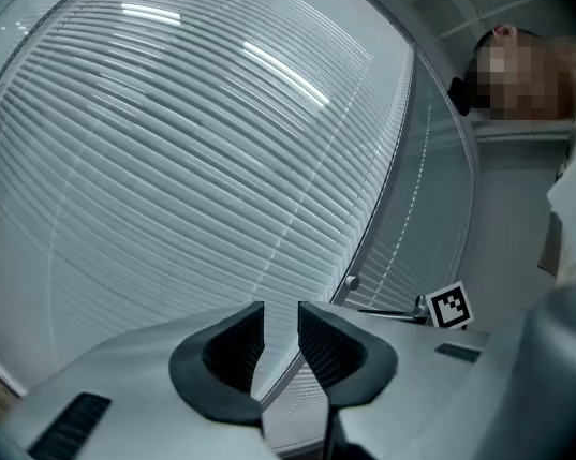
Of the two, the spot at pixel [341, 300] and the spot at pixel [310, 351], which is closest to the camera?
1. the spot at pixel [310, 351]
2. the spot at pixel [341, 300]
1
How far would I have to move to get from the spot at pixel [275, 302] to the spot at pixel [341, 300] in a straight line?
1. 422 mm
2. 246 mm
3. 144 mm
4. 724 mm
3
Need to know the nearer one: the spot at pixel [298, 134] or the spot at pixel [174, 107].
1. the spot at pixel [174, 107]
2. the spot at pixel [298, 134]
1
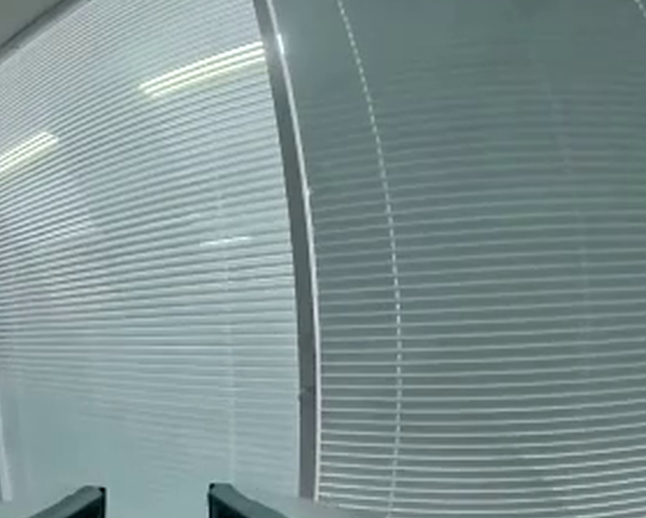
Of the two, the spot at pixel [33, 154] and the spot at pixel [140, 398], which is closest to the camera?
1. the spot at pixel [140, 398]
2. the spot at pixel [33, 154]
1
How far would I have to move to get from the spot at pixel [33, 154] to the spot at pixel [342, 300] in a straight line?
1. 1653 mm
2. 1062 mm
2
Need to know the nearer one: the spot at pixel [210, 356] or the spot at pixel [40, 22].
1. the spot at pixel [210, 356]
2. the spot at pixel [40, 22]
1
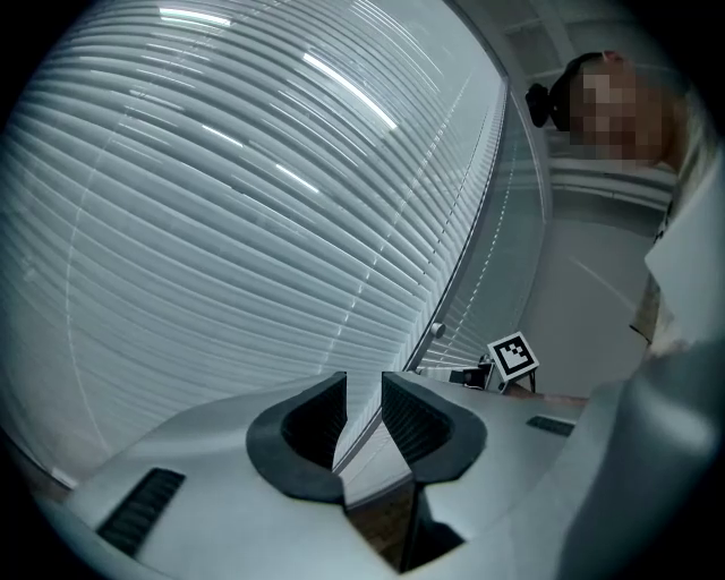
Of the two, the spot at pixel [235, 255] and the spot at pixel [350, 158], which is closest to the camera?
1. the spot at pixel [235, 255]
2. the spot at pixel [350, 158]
1
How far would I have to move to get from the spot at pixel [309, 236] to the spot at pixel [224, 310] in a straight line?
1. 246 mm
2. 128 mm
2
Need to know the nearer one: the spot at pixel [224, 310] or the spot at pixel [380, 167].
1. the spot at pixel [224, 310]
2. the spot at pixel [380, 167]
1
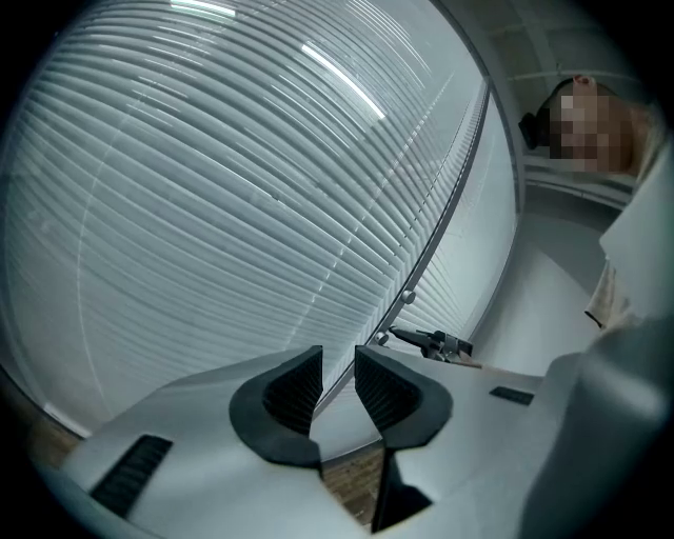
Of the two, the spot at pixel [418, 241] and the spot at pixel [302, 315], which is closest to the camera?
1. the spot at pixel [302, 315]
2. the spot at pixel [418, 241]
1
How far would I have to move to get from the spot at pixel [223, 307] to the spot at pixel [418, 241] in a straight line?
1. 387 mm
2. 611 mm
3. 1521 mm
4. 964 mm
1
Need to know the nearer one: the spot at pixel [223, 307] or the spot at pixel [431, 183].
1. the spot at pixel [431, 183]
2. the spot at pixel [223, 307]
2
